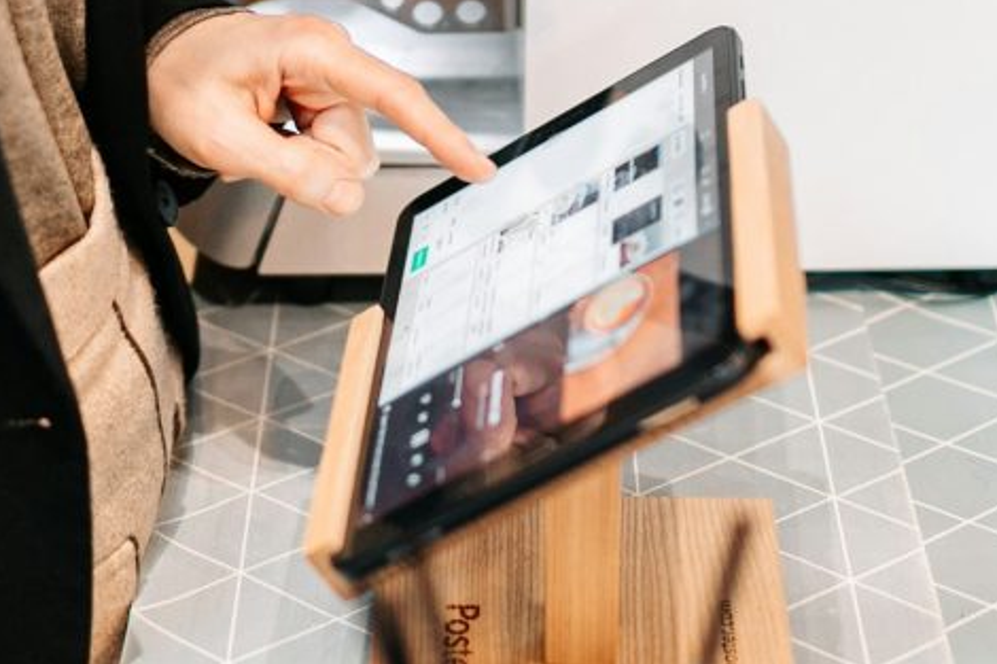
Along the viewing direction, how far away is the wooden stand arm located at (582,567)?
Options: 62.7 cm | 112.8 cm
112.8 cm
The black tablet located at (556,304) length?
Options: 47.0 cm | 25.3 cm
25.3 cm
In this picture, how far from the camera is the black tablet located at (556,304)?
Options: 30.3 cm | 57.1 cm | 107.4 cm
107.4 cm
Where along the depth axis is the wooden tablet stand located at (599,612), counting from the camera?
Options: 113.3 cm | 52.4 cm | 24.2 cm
113.3 cm
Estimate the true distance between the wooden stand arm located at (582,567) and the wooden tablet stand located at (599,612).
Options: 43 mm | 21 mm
21 mm
